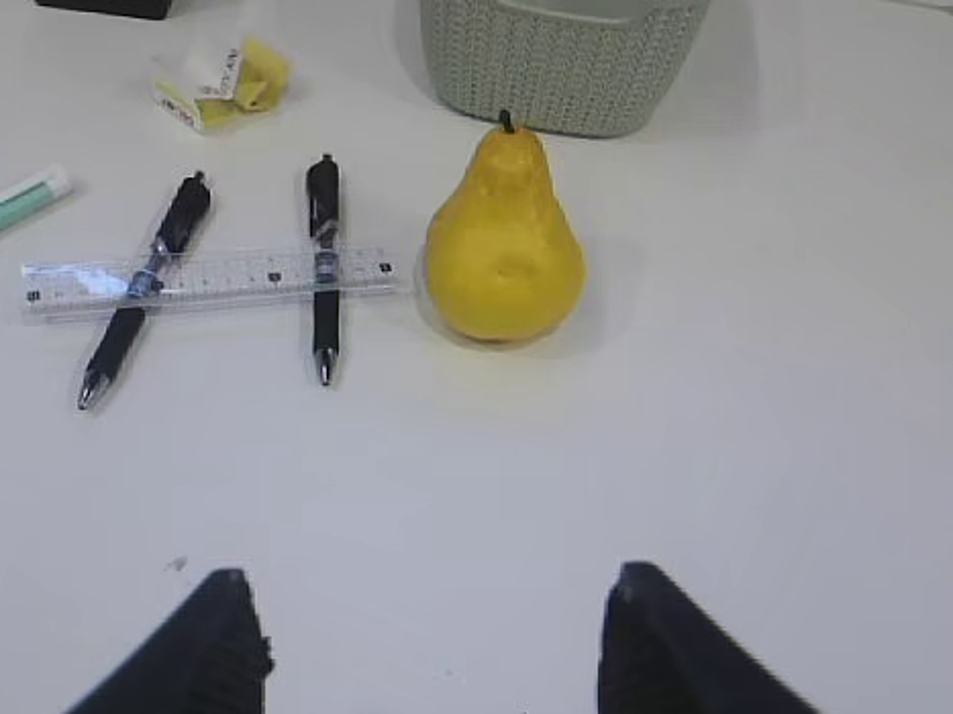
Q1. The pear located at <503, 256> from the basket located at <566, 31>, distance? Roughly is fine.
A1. 15 cm

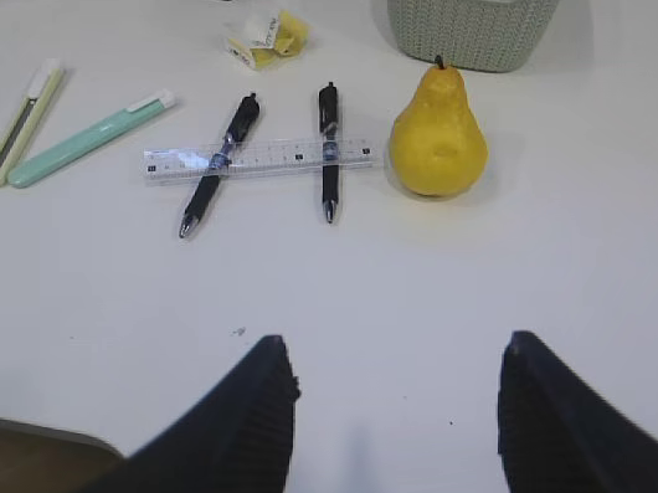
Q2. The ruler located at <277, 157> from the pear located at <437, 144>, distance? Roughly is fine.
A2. 12 cm

